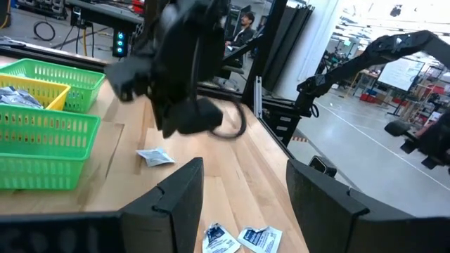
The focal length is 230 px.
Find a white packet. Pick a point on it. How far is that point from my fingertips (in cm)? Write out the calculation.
Where the fingertips would meet: pixel (248, 168), depth ~ 11.0 cm
White packet: pixel (221, 242), depth ~ 27.2 cm
Ahead = object depth - fingertip depth = 27.2 - 11.0 = 16.2 cm
Right of the fingertips ~ -1.7 cm
Down from the fingertips ~ 11.8 cm
Straight-line distance = sqrt(ahead**2 + right**2 + down**2) = sqrt(16.2**2 + (-1.7)**2 + 11.8**2) = 20.1 cm
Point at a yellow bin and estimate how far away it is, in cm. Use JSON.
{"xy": [49, 92], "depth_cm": 40.5}
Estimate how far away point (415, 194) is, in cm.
206.3
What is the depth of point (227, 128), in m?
0.565
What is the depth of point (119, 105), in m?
0.518
